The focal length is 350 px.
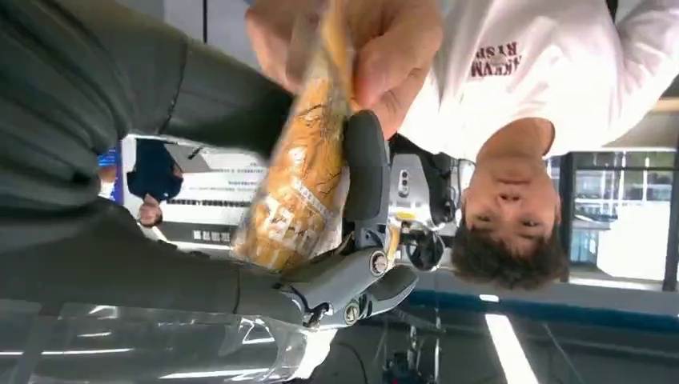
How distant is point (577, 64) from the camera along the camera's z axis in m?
0.62

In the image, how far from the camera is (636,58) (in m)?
0.65

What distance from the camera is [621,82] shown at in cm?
65.0

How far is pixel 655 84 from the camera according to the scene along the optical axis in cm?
63.9

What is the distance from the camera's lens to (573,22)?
0.62 metres
